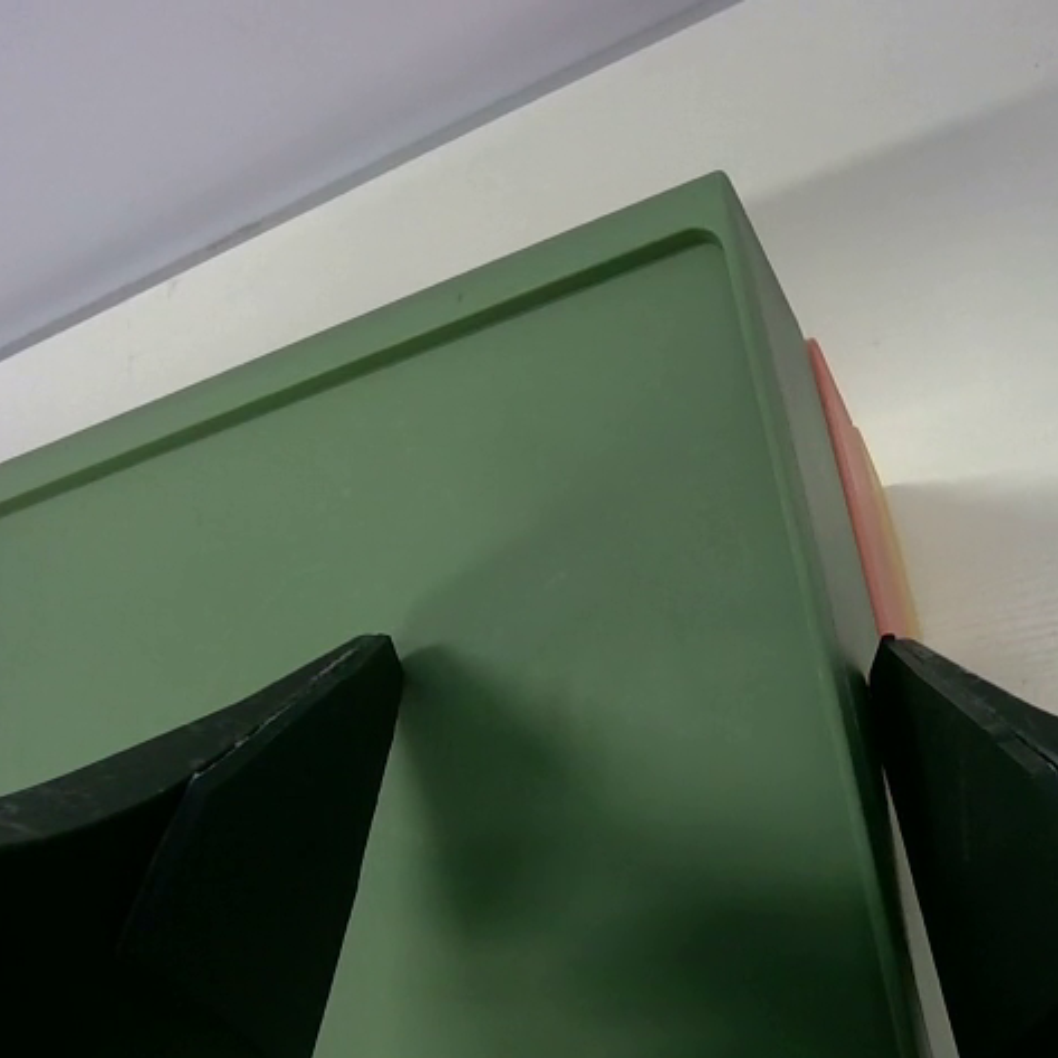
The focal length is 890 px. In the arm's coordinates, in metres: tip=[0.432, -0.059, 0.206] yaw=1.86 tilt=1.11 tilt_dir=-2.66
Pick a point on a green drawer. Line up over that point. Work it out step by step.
Green drawer: at (551, 470)
Going straight down, the gripper lands at: (629, 656)
Error right in the picture ≈ -0.008 m
Error up in the picture ≈ 0.029 m
Picture right, in the arm's axes = (cos(yaw), sin(yaw)) = (cos(1.86), sin(1.86)) = (-0.285, 0.958)
Picture up, in the arm's axes = (-sin(yaw), cos(yaw)) = (-0.958, -0.285)
Move = error right × picture right + error up × picture up = -0.008 × (-0.285, 0.958) + 0.029 × (-0.958, -0.285) = (-0.026, -0.016) m
Goal = tip + move = (0.432, -0.059) + (-0.026, -0.016) = (0.406, -0.075) m
Distance to move = √((-0.026)² + (-0.016)²) = 0.031 m
Lined up to begin with (within 0.02 m)? 0.031 ≥ 0.02, so no
